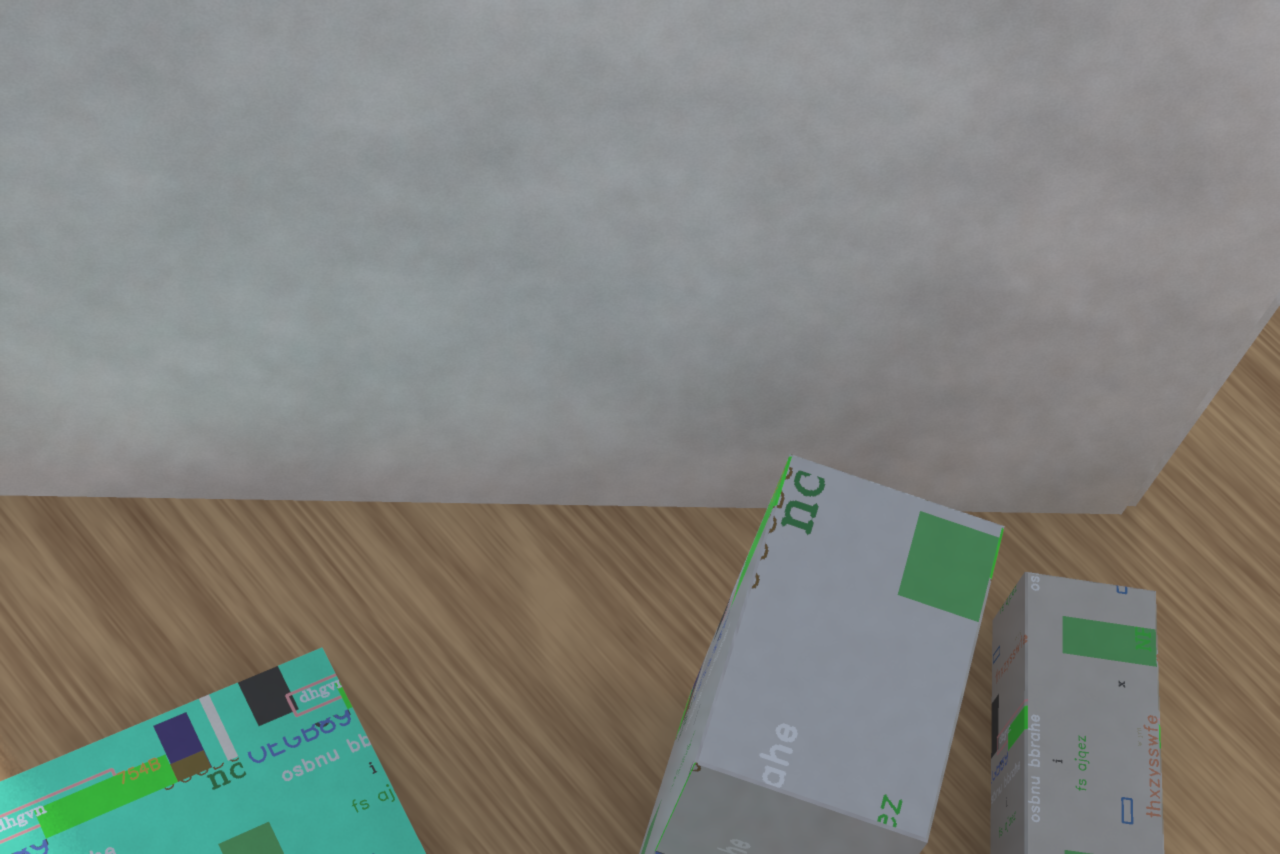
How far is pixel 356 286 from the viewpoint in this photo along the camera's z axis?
26.62 inches

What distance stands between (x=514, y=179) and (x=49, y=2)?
139 mm

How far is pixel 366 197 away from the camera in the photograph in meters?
0.64

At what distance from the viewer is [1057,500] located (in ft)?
2.71

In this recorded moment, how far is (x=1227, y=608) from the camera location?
82.6 centimetres

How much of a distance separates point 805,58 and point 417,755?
286 millimetres

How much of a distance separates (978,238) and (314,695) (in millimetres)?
263

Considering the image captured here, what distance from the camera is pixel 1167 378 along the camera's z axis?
0.75 meters

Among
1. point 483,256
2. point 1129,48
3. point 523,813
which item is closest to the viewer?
point 1129,48

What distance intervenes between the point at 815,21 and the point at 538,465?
245mm

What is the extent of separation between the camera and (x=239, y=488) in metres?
0.78

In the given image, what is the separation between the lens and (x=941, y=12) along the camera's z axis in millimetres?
581

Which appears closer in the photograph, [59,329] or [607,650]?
[59,329]

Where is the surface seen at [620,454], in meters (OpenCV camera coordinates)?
(-0.007, 0.010, 0.777)

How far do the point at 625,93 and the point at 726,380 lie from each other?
157mm

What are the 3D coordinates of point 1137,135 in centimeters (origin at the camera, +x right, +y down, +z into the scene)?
(14.0, -8.2, 63.2)

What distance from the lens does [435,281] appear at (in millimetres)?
676

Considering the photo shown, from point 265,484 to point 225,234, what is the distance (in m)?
0.15

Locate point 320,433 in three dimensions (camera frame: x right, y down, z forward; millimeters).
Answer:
(-107, 2, 752)

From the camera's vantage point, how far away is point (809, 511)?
619 mm

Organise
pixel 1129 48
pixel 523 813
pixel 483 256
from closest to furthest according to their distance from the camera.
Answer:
pixel 1129 48 → pixel 483 256 → pixel 523 813

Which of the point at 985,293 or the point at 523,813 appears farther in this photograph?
the point at 523,813

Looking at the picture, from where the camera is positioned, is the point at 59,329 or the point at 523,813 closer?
the point at 59,329
